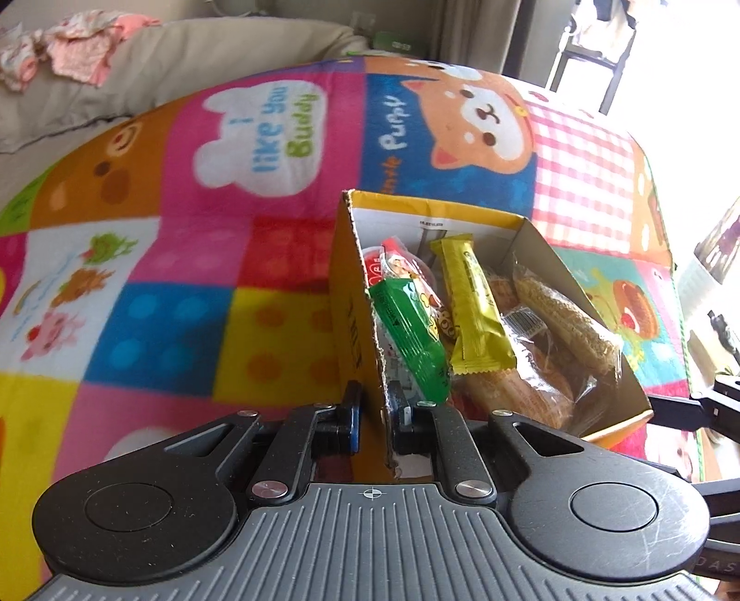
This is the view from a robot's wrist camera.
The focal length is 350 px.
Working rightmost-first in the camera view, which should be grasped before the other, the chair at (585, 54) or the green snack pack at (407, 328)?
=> the chair
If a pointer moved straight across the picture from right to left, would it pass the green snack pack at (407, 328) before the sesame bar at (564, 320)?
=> no
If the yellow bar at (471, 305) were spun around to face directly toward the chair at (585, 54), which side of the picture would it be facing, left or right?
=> right
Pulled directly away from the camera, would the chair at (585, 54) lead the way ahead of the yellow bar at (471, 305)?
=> yes
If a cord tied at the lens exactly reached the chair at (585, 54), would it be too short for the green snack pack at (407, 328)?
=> no
